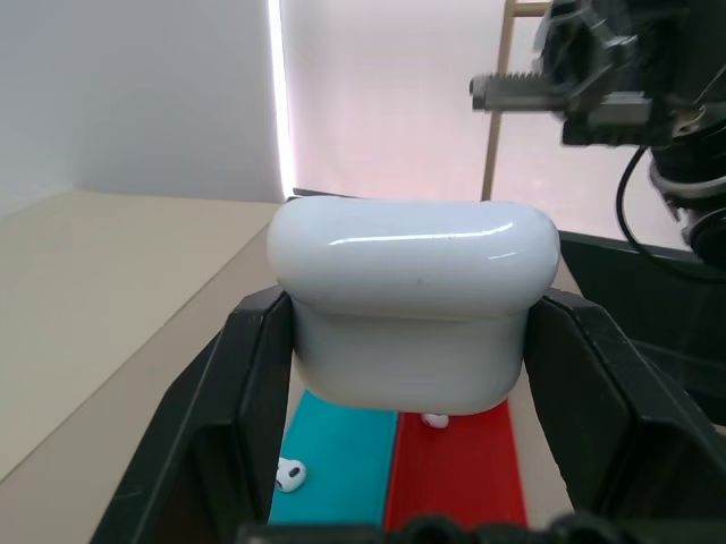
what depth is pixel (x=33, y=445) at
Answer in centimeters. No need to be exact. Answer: about 31 cm
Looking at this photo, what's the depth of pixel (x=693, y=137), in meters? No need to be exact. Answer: about 0.24 m
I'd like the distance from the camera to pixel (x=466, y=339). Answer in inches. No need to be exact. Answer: about 3 in
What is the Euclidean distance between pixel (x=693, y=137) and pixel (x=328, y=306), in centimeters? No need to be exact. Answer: about 26 cm
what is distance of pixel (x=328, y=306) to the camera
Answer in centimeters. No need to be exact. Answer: about 8 cm
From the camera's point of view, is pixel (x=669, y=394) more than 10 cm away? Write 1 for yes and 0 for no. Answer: 0
